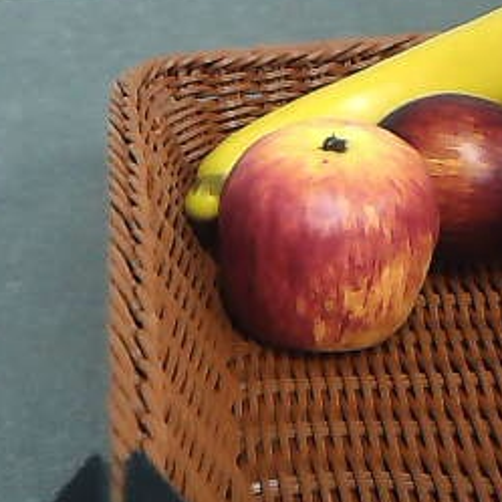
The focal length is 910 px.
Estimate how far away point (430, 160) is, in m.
0.32
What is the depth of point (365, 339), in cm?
29.5
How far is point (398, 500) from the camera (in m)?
0.26
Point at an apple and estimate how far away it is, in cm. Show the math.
Location: (329, 214)
Edge pixels: (328, 119), (328, 351)
Apparent span = 351 - 119 = 232 px
Physical span ~ 7.5 cm
Distance = focal length * physical span / apparent span = 910 * 7.5 / 232 = 29.4 cm
